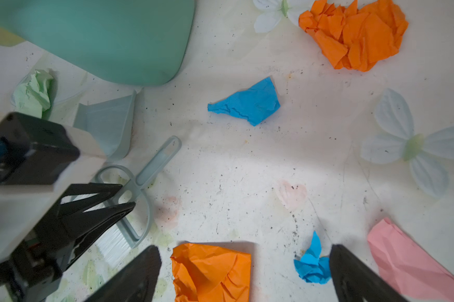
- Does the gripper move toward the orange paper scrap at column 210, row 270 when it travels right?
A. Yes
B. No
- B
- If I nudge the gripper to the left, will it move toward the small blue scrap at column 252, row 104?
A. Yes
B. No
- B
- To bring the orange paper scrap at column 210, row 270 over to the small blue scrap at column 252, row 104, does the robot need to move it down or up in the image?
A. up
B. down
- A
